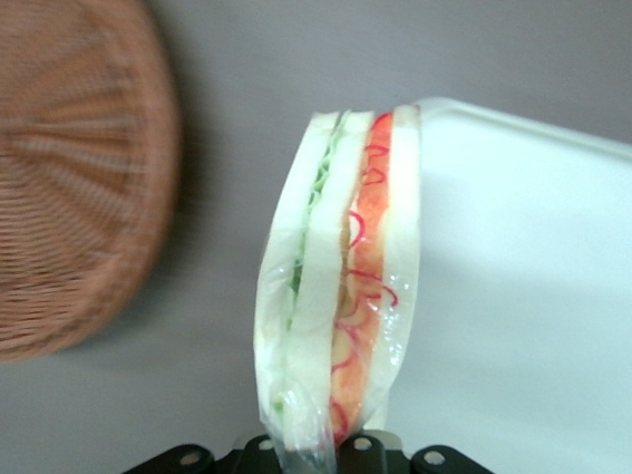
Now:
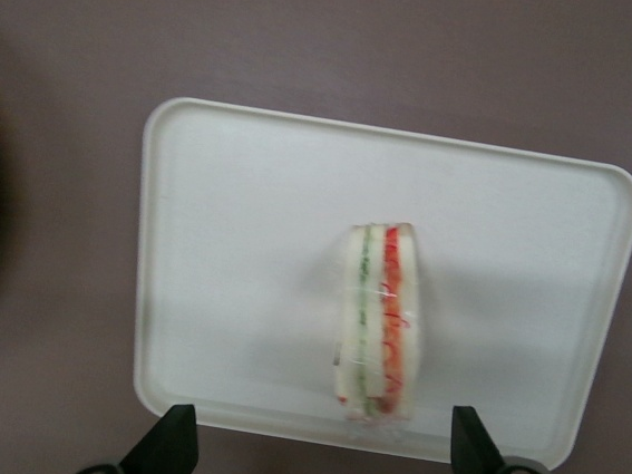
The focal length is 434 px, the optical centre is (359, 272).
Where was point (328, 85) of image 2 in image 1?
[617, 100]
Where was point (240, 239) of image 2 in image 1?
[469, 271]
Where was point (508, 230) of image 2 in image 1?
out of view
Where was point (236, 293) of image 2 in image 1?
[452, 333]
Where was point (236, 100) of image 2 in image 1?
[499, 107]
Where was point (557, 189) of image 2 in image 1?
out of view
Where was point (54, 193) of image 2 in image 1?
[255, 194]
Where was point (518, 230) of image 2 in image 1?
out of view
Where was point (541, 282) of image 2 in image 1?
out of view
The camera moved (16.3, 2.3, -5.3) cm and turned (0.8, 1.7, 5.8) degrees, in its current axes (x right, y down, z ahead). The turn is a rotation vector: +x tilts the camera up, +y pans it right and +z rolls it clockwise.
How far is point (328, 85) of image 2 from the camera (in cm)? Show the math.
In image 1: (617, 100)
Lens distortion: small
Without the rotation = (617, 100) rotated by (-0.8, -1.7, -5.8) degrees = (581, 86)
Shift in x = 581 - 328 = 253 px
Pixels from centre = 581 - 359 = 222 px
Depth = (focal length * move right - pixels from centre * move ahead) / shift = (434 * 16.3 - 222 * (-5.3)) / 253 = (7074.2 - (-1176.6)) / 253 = 8250.8 / 253 = 32.6 cm
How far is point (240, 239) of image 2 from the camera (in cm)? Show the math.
In image 1: (469, 271)
Lens distortion: small
Without the rotation = (469, 271) rotated by (-0.8, -1.7, -5.8) degrees = (455, 267)
Shift in x = 455 - 240 = 215 px
Pixels from centre = 455 - 359 = 96 px
Depth = (focal length * move right - pixels from centre * move ahead) / shift = (434 * 16.3 - 96 * (-5.3)) / 215 = (7074.2 - (-508.8)) / 215 = 7583 / 215 = 35.3 cm
